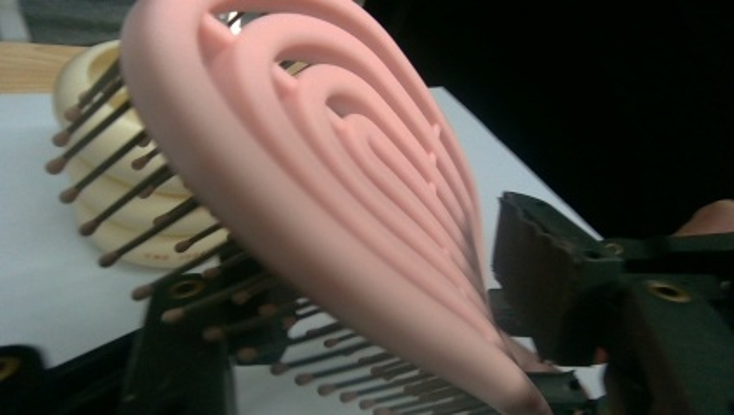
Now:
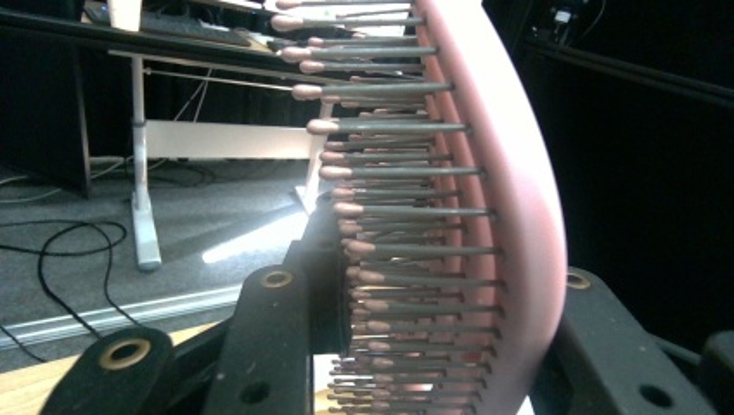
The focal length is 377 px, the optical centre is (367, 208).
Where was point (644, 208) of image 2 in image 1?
[574, 58]
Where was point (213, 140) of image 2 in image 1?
out of view
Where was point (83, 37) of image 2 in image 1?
out of view
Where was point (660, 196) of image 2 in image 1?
[592, 45]
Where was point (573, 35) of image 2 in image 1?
out of view
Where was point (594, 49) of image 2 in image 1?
out of view
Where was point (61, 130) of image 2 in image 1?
out of view
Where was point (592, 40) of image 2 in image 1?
out of view
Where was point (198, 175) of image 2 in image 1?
out of view
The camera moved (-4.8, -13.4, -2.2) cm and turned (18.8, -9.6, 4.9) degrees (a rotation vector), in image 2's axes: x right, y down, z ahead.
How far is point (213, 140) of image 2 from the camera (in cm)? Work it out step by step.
In image 1: out of view, so can't triangulate
Depth ≈ 151.9 cm
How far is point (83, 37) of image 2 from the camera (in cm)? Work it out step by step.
In image 1: out of view, so can't triangulate
Depth ≈ 73.7 cm
